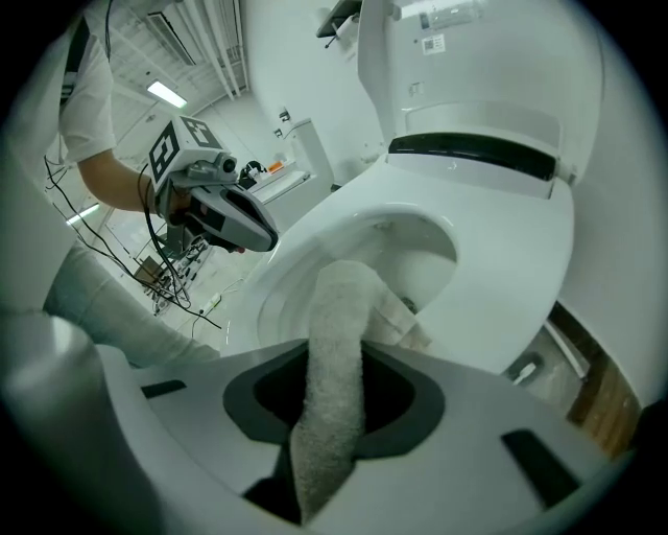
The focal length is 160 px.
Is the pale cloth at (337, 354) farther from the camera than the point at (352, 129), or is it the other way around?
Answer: I think the point at (352, 129).
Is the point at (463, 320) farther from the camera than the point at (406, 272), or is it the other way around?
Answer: I think the point at (406, 272).
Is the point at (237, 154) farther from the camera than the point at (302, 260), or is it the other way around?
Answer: I think the point at (237, 154).
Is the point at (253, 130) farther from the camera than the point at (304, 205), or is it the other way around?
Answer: I think the point at (253, 130).
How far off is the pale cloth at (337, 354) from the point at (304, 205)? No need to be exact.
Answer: The distance is about 102 centimeters.
